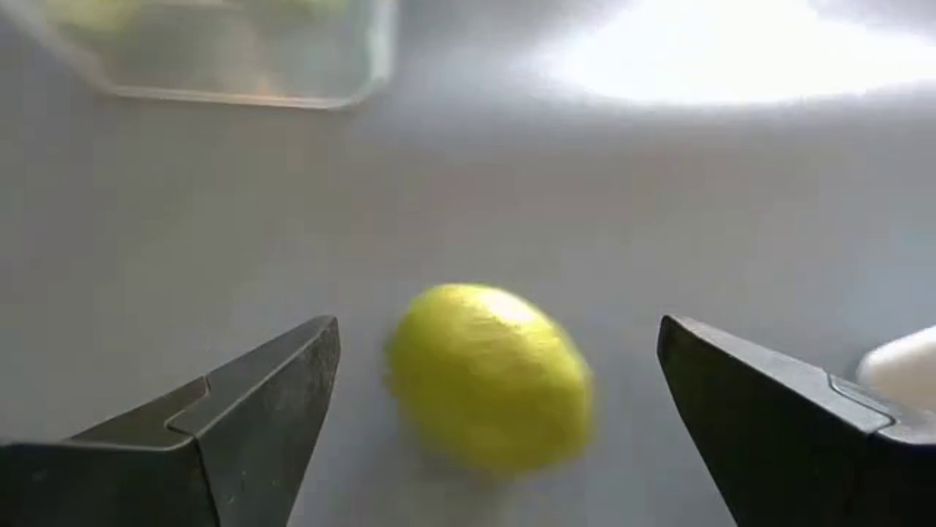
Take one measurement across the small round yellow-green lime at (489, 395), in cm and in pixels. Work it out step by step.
Actual size ≈ 5.0 cm
Endpoints: (489, 286), (489, 470)
Size in the image = 470 - 286 = 184 px
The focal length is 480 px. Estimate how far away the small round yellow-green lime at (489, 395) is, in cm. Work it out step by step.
Distance = focal length * actual size / size in the image = 480 * 5.0 / 184 = 13.0 cm
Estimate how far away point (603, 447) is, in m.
0.15
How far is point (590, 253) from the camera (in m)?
0.18
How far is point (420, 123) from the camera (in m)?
0.20
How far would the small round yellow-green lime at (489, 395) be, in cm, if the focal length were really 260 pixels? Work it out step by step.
Distance = focal length * actual size / size in the image = 260 * 5.0 / 184 = 7.1 cm
